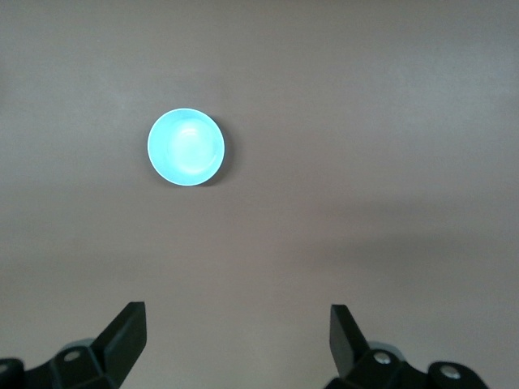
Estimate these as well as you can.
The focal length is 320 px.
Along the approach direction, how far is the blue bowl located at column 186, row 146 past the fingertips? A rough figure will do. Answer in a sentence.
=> I'd say 15 inches.
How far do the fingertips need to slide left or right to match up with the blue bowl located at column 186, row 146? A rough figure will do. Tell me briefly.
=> Something like 4 inches to the left.
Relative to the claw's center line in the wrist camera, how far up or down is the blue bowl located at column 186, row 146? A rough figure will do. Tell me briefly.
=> 4 inches up in the wrist view.
